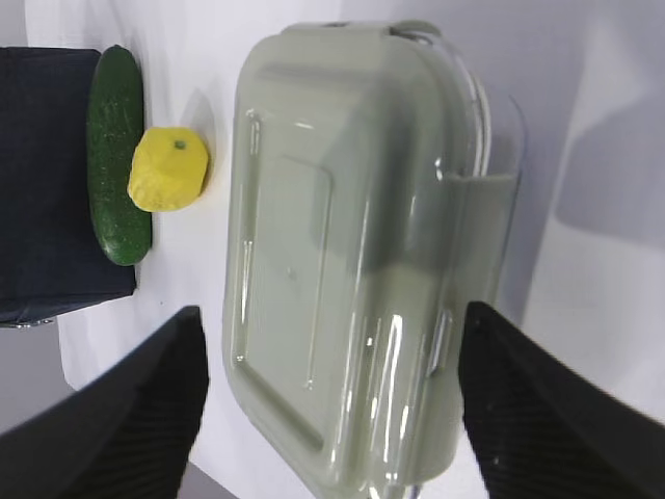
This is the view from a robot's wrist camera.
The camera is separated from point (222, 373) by 343 millimetres.
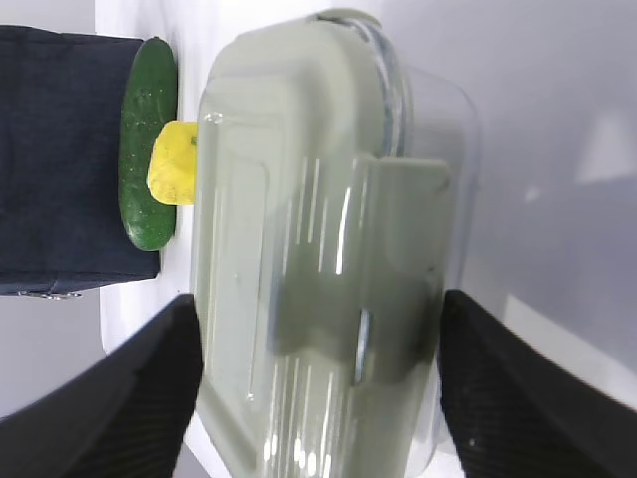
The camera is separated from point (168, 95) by 392 millimetres.
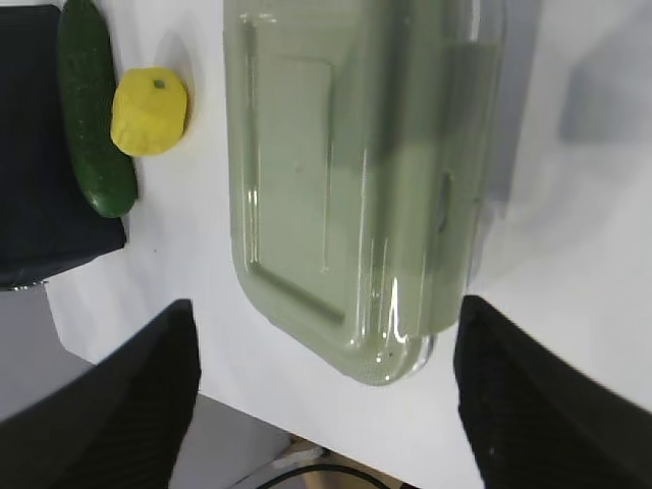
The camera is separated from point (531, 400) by 81 millimetres.
